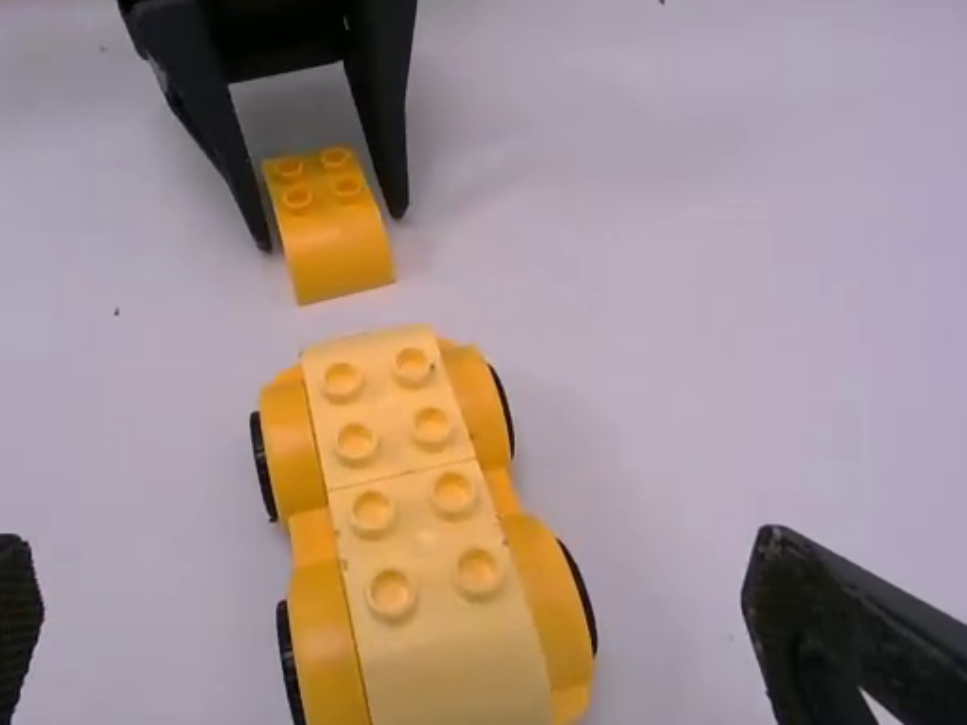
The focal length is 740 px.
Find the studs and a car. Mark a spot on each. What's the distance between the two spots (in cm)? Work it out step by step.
Studs: at (391, 592), depth ~ 13.5 cm
Car: at (410, 500), depth ~ 14.5 cm
Difference in the image plane ~ 1.5 cm
Depth difference = 14.5 - 13.5 = 1.0 cm
Distance = sqrt(difference in the image plane**2 + depth difference**2) = sqrt(1.5**2 + 1.0**2) = 1.8 cm
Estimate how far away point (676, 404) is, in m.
0.203
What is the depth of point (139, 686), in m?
0.161
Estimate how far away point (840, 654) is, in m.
0.075
